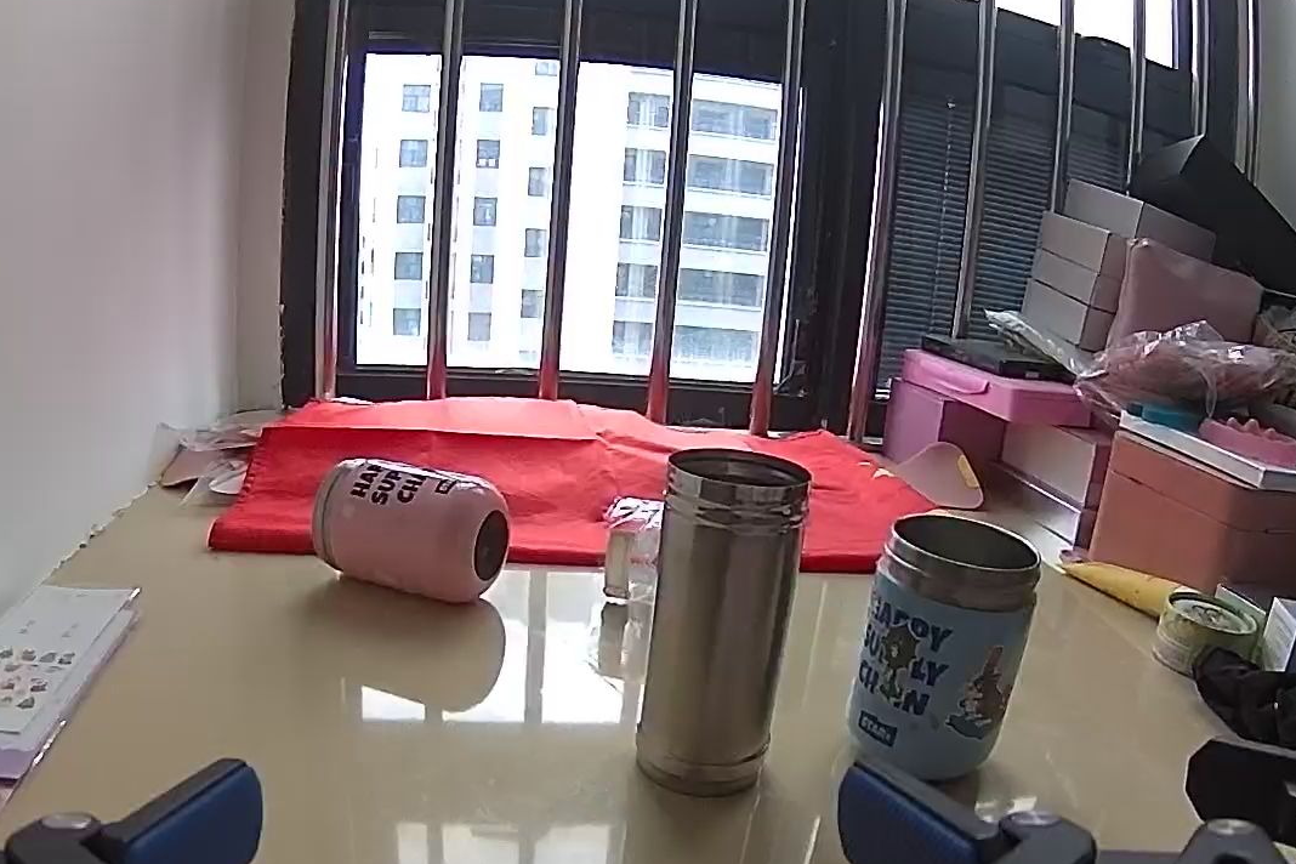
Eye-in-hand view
As a shutter curtain closes across the frame starting from the right, which is hidden last, the tape roll or the pink cup?
the pink cup
To bring the pink cup to the middle of the view, should the image content be dragged right or left?
right
